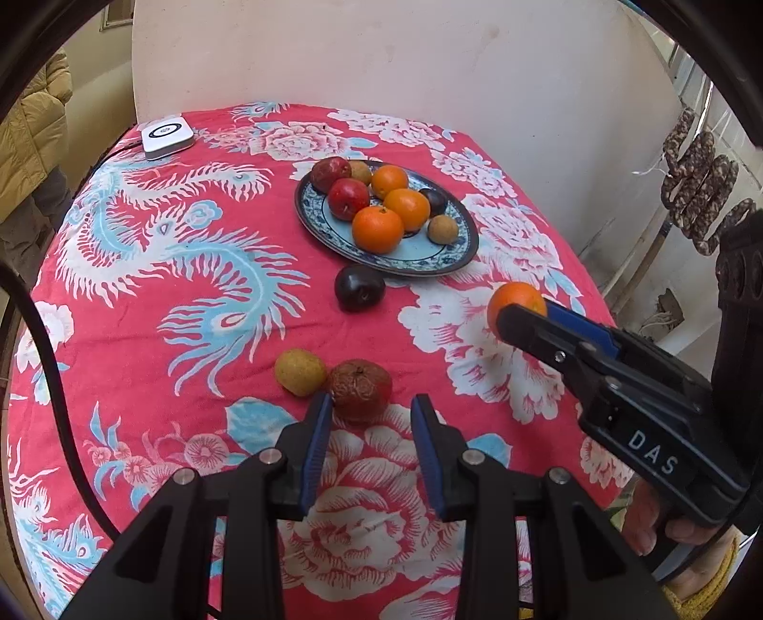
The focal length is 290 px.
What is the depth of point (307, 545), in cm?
10.1
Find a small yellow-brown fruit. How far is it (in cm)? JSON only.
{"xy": [300, 371], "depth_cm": 12.5}
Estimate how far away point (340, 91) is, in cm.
32.4
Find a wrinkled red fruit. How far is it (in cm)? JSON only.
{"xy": [360, 389], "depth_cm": 12.2}
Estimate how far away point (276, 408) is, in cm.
13.1
